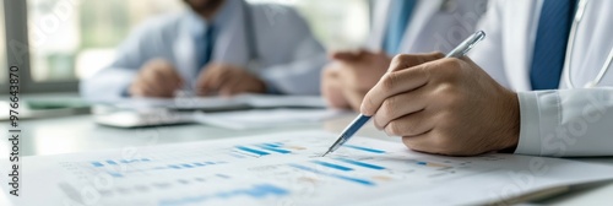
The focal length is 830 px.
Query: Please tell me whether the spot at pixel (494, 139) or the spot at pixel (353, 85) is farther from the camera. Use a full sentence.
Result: Looking at the spot at pixel (494, 139) and the spot at pixel (353, 85), the one further back is the spot at pixel (353, 85).
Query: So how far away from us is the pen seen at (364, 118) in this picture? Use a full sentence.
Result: Along the camera's viewing axis, the pen seen at (364, 118) is 0.566 m out.
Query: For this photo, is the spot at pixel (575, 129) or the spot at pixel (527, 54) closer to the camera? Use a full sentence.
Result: Comparing the spot at pixel (575, 129) with the spot at pixel (527, 54), the nearer to the camera is the spot at pixel (575, 129).
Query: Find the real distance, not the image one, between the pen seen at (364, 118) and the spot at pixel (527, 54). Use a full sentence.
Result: The direct distance between the pen seen at (364, 118) and the spot at pixel (527, 54) works out to 0.300 m.
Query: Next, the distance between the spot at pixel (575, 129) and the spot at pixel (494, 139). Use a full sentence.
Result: In the real scene, the spot at pixel (575, 129) and the spot at pixel (494, 139) are separated by 0.054 m, point to point.
